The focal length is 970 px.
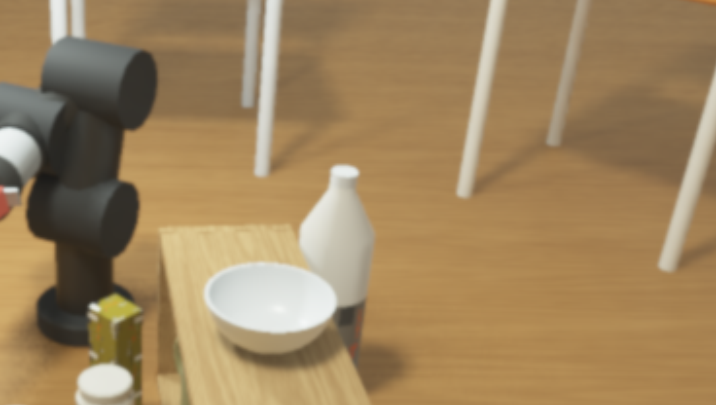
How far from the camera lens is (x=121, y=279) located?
1.445 metres

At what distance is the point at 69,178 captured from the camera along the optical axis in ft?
3.967

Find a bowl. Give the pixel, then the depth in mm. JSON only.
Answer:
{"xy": [269, 306], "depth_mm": 990}

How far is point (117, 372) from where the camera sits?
982 millimetres

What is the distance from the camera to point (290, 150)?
197.9cm

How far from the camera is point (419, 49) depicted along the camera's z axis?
2.728 m
